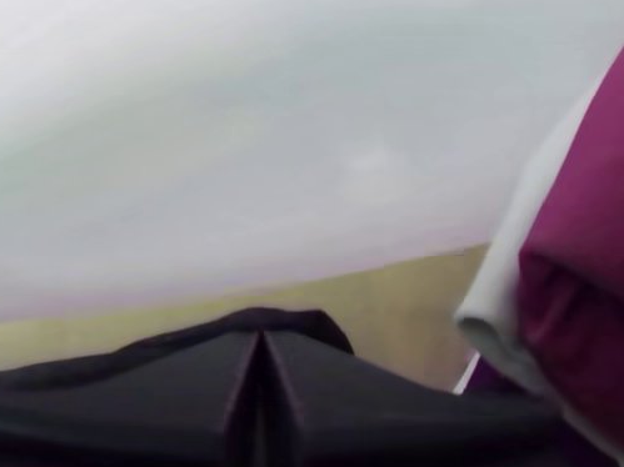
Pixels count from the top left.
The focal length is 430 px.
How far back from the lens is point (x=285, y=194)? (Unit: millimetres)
roughly 341 mm
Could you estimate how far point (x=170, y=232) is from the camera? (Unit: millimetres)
roughly 373 mm
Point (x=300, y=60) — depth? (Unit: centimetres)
roughly 25.2 cm
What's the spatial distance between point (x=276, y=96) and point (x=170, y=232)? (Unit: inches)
roughly 6.7 in
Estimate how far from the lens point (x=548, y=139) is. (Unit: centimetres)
roughly 29.3 cm
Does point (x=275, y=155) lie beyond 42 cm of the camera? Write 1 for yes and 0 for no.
0
